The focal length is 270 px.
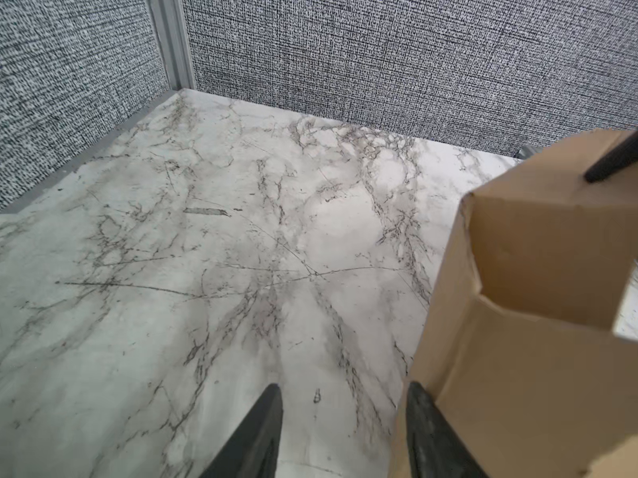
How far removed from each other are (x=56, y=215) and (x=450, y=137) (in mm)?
632

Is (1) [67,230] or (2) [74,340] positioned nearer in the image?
(2) [74,340]

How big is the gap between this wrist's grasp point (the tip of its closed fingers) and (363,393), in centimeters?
10.3

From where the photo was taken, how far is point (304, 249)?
262 mm

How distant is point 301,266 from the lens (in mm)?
249

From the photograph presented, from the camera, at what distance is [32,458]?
0.474 ft

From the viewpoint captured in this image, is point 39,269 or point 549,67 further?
point 549,67

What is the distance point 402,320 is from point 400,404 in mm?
67

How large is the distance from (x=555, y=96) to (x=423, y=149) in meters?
0.309

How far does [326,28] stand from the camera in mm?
467

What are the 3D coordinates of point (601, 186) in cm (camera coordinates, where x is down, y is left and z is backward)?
(-1.6, -9.0, -7.8)

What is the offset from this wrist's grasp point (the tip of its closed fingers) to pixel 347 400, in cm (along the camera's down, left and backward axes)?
(5.0, -1.2, -8.4)

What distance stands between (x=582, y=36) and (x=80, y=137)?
776 mm

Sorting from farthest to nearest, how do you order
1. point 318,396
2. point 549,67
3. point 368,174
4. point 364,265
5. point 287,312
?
point 549,67 > point 368,174 > point 364,265 > point 287,312 > point 318,396

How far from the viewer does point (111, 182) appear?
0.980 ft

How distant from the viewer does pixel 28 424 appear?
15.4cm

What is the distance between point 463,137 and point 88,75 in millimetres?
629

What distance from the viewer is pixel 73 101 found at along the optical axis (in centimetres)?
33.0

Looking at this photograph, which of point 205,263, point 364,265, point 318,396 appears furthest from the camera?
point 364,265

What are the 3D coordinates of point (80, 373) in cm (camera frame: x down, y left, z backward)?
(7.7, 14.4, -17.4)

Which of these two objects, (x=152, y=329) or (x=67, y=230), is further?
(x=67, y=230)

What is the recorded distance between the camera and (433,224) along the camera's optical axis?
0.321 m

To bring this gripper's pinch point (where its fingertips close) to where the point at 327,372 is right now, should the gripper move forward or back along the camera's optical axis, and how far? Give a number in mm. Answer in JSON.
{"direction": "forward", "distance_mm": 94}

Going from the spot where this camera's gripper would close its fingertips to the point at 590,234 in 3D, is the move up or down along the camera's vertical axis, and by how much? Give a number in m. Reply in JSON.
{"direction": "up", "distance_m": 0.054}

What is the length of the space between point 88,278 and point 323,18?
48.3cm

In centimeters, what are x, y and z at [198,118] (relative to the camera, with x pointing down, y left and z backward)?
(-16.7, 17.6, -41.5)

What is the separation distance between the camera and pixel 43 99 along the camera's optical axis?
0.300 meters
